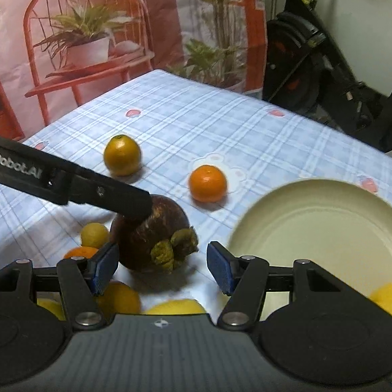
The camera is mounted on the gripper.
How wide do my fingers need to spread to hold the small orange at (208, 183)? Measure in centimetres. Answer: Around 3.7 centimetres across.
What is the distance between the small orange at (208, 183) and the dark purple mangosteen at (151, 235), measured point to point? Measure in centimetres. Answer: 9.3 centimetres or so.
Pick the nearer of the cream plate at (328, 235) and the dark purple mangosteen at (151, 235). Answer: The dark purple mangosteen, it seems.
